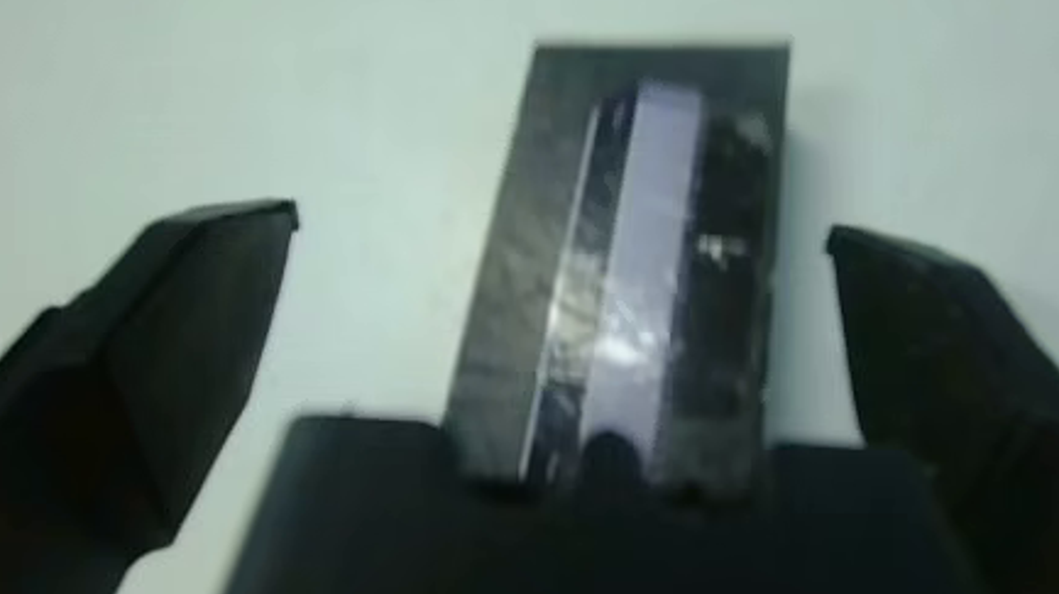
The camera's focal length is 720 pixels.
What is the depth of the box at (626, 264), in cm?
13.3
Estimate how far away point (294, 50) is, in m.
0.216
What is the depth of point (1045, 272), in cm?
14.1
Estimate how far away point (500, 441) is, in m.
0.122
